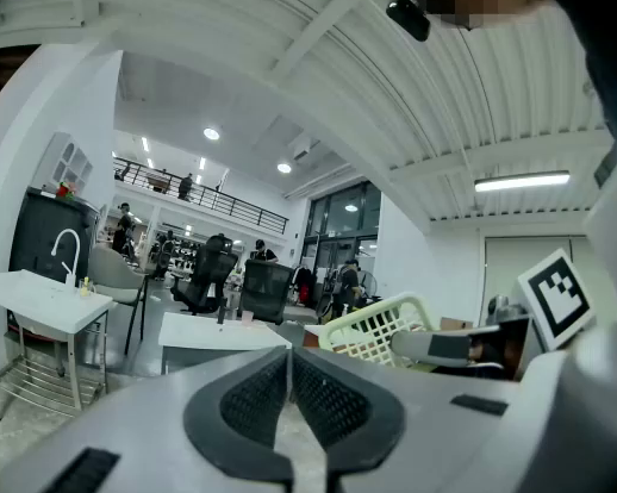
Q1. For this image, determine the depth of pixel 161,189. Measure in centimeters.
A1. 511.5 centimeters

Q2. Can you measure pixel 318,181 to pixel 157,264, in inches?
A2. 234.7 inches

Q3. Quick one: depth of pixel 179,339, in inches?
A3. 25.3 inches

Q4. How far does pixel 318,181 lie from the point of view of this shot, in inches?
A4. 259.5 inches

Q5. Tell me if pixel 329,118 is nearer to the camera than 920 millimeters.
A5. No

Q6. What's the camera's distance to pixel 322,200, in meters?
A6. 7.100 meters

